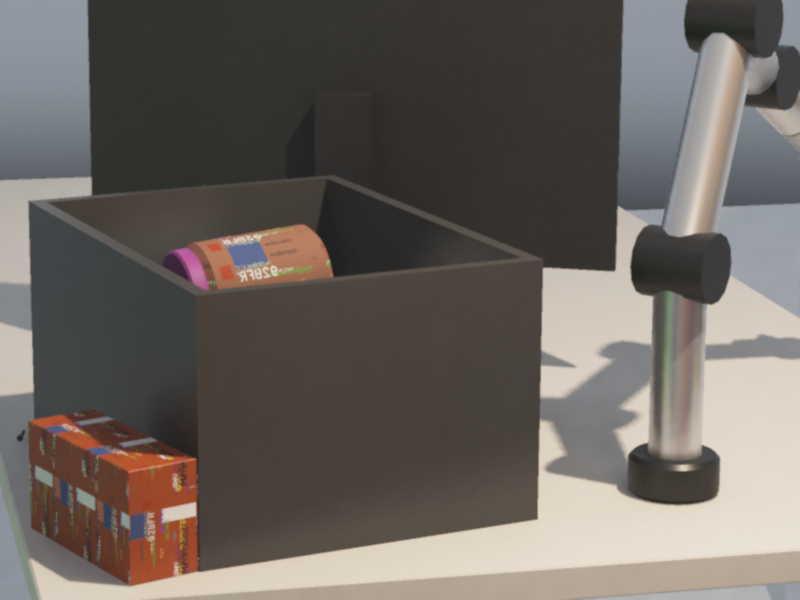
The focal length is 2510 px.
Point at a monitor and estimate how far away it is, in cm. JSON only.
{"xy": [374, 107], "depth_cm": 247.0}
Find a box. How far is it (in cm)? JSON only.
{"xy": [114, 496], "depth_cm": 191.2}
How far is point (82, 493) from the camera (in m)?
1.956
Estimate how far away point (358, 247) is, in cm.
230.4
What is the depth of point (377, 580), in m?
1.931
